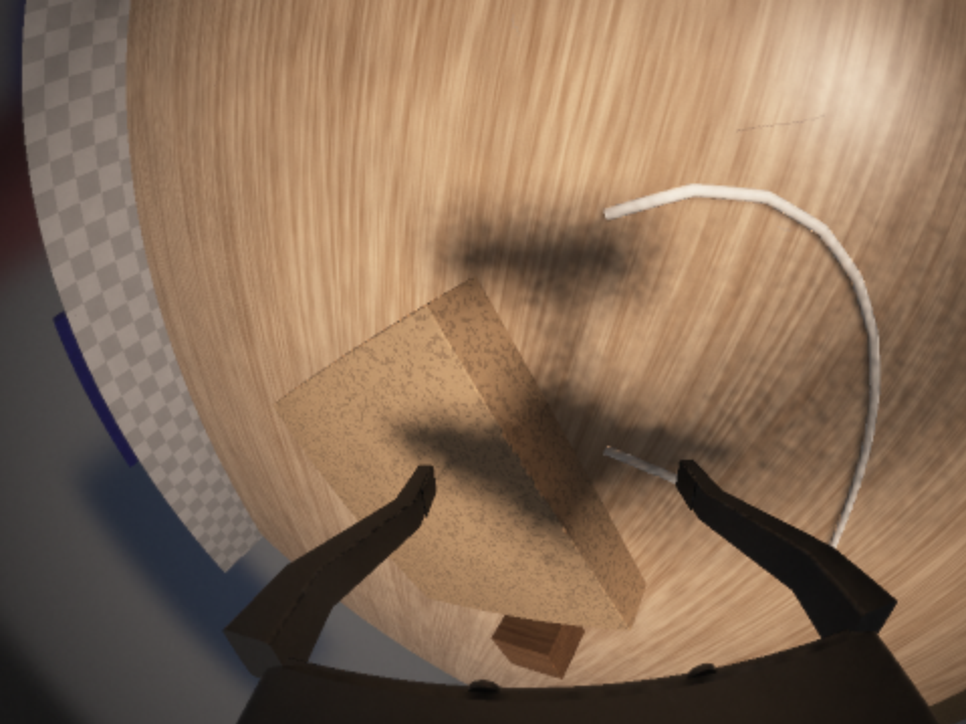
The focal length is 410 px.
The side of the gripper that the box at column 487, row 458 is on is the left.
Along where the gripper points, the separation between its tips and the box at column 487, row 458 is 1.7 inches.
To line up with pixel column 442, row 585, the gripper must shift left.
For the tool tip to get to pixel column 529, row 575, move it 0.3 inches to the left, 4.1 inches down and 2.4 inches forward.
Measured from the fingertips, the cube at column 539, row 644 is 8.4 inches away.
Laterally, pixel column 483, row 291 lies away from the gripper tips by 1.2 inches to the left.
